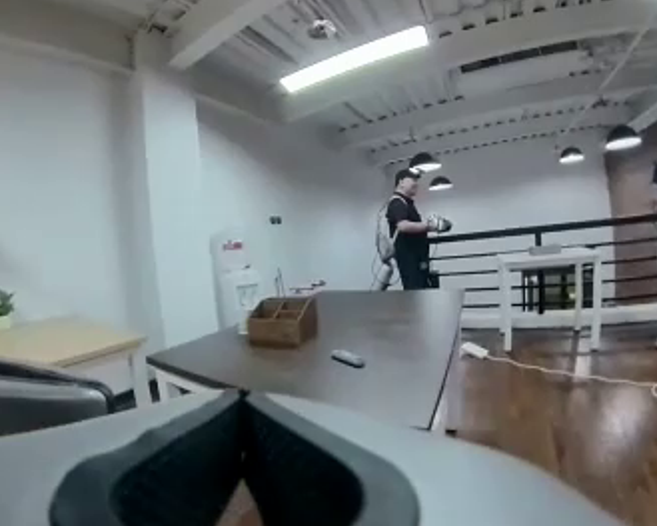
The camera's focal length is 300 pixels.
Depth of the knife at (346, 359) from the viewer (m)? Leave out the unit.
0.745

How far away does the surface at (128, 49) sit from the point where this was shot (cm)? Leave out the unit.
166.8

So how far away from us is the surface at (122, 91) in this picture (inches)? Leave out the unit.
68.9

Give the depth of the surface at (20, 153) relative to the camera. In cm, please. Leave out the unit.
113.5

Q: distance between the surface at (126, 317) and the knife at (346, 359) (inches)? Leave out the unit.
71.6

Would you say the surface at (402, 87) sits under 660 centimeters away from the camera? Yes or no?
yes

